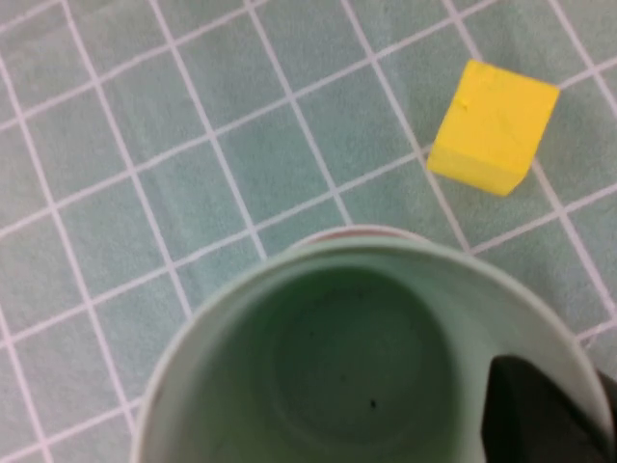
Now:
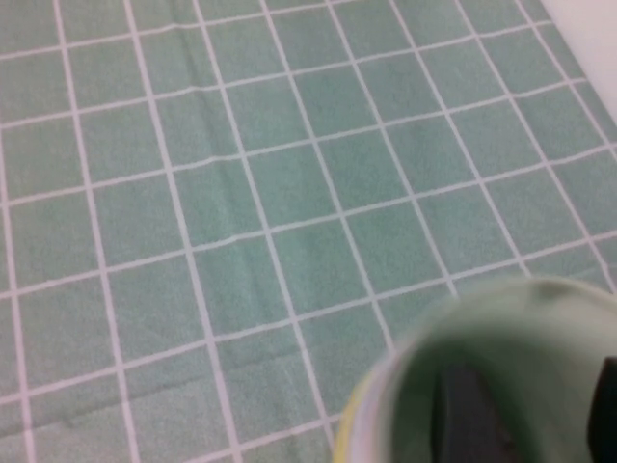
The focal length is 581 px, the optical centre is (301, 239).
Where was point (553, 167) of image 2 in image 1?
out of view
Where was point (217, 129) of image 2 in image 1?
out of view
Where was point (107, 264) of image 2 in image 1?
out of view
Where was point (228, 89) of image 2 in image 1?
out of view
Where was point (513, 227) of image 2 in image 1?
out of view
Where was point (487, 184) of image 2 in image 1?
out of view
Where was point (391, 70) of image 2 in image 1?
out of view
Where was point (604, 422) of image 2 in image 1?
on the gripper
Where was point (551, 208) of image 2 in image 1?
out of view
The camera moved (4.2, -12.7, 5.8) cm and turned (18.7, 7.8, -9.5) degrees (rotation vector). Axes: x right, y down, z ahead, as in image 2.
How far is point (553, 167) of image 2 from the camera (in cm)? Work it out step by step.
Match in image 1: out of view, so can't triangulate
Depth ≈ 34.0 cm
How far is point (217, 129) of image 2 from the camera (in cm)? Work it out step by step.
Match in image 1: out of view, so can't triangulate
Depth ≈ 33.6 cm
